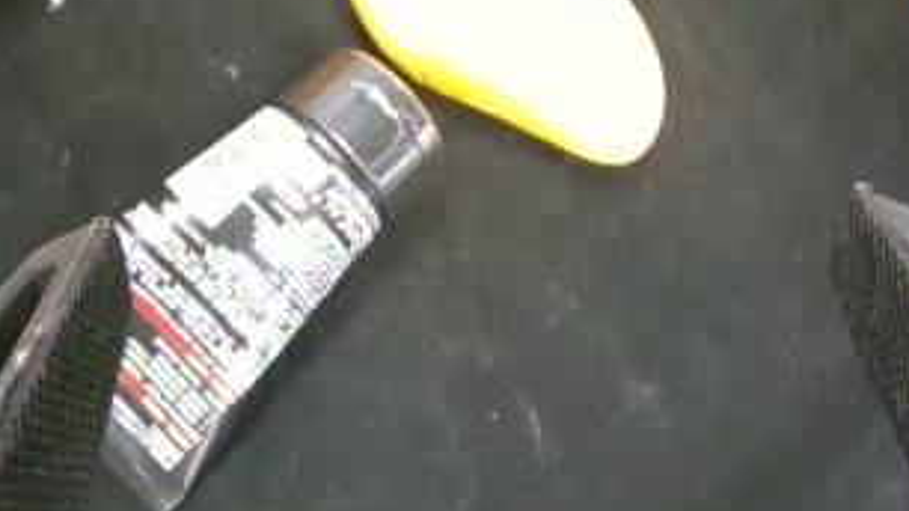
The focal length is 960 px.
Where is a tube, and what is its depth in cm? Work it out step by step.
Location: (253, 230)
Edges: (152, 202), (308, 316)
Size in pixels = sqrt((308 - 152)**2 + (316 - 202)**2) = 193 px
Actual size ~ 5.2 cm
Distance from the camera = focal length * actual size / size in pixels = 960 * 5.2 / 193 = 25.9 cm
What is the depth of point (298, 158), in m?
0.26
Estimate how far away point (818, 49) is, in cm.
40.8
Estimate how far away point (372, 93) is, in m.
0.27
